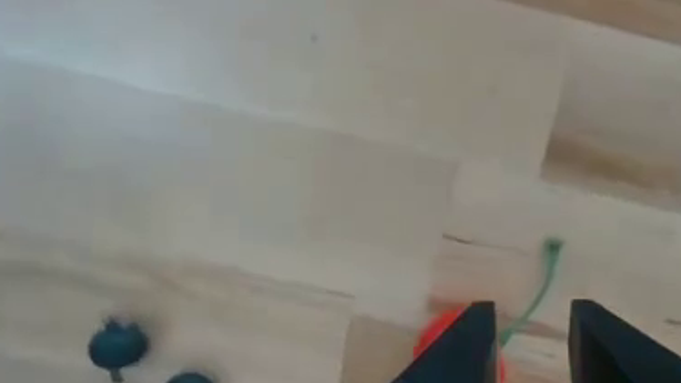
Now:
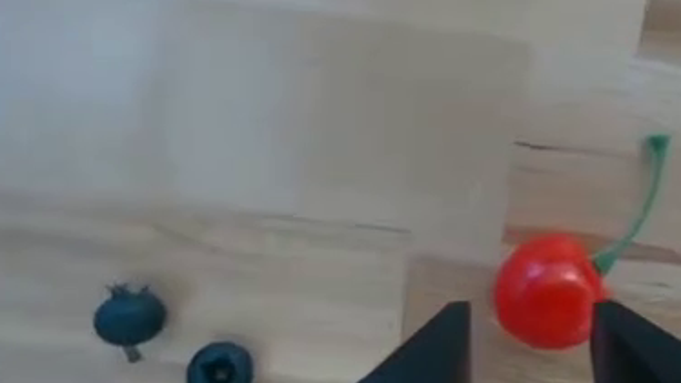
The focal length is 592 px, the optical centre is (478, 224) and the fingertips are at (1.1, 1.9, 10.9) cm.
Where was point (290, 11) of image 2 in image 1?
[272, 119]
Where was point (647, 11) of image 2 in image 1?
[549, 146]
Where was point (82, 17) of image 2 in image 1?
[107, 109]
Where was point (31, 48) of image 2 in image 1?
[62, 128]
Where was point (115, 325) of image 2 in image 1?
[105, 351]
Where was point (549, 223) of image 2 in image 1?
[463, 300]
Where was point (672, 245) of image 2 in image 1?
[560, 325]
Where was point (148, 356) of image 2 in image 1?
[128, 379]
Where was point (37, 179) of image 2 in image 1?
[53, 228]
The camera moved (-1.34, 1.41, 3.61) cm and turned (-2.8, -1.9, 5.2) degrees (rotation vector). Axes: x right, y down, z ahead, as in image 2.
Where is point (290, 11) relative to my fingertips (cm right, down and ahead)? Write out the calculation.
Match in image 1: (272, 119)
Lens distortion: small
Corrected for the turn = (272, 119) rotated by (2.8, 1.9, -5.2) degrees = (282, 109)
Shift in y = 109 - 11 = 98 px
Pixels from centre = 109 - 224 = -115 px
Depth = (focal length * move down - pixels from centre * move ahead) / shift = (592 * 1.41 - (-115) * 3.61) / 98 = (834.72 - (-415.15)) / 98 = 1249.87 / 98 = 12.8 cm
Right of the camera = (x - centre x) * depth / focal length = (290 - 478) * 12.8 / 592 = -4.1 cm
Down from the camera = (y - centre y) * depth / focal length = (11 - 224) * 12.8 / 592 = -4.6 cm
From the fingertips = (right, down, depth) - fingertips = (-4.1, -4.6, 12.8) - (1.1, 1.9, 10.9) = (-5.2, -6.5, 1.9) cm
Is that point where the fingertips would close? no
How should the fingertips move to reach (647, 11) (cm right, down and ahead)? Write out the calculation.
Match in image 1: (549, 146)
Lens distortion: small
Corrected for the turn = (549, 146) rotated by (2.8, 1.9, -5.2) degrees = (561, 109)
Shift in y = 109 - 11 = 98 px
Pixels from centre = 109 - 224 = -115 px
Depth = (focal length * move down - pixels from centre * move ahead) / shift = (592 * 1.41 - (-115) * 3.61) / 98 = (834.72 - (-415.15)) / 98 = 1249.87 / 98 = 12.8 cm
Right of the camera = (x - centre x) * depth / focal length = (647 - 478) * 12.8 / 592 = 3.7 cm
Down from the camera = (y - centre y) * depth / focal length = (11 - 224) * 12.8 / 592 = -4.6 cm
From the fingertips = (right, down, depth) - fingertips = (3.7, -4.6, 12.8) - (1.1, 1.9, 10.9) = (2.6, -6.5, 1.9) cm
Is that point where the fingertips would close? no
